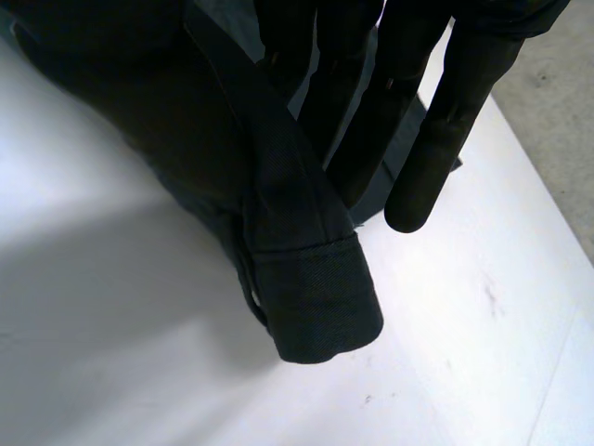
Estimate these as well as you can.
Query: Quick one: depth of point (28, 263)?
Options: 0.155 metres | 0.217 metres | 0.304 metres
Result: 0.155 metres
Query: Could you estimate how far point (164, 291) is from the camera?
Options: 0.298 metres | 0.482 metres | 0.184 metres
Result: 0.184 metres
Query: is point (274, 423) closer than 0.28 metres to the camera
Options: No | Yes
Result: Yes
